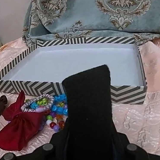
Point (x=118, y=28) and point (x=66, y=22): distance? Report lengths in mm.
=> ~221 millimetres
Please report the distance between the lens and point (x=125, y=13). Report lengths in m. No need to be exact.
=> I'd estimate 0.41 metres.
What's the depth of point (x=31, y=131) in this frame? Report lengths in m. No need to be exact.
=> Roughly 0.15 metres.
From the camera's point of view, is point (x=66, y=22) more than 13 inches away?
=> Yes
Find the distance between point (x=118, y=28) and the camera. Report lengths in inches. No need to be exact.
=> Depth: 17 inches.
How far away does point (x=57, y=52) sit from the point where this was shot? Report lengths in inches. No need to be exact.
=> 16 inches from the camera.
